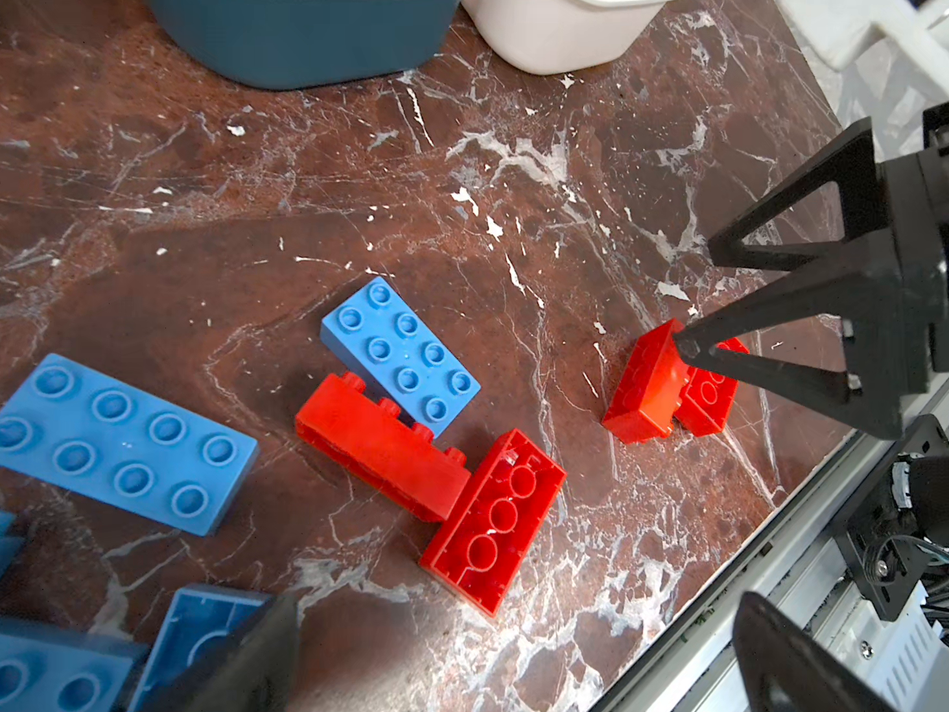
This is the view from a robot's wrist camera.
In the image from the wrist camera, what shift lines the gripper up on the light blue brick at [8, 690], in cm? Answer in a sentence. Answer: It needs 13.0 cm left and 3.2 cm down.
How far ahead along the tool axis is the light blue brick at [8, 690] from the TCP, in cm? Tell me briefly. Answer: Approx. 0.6 cm.
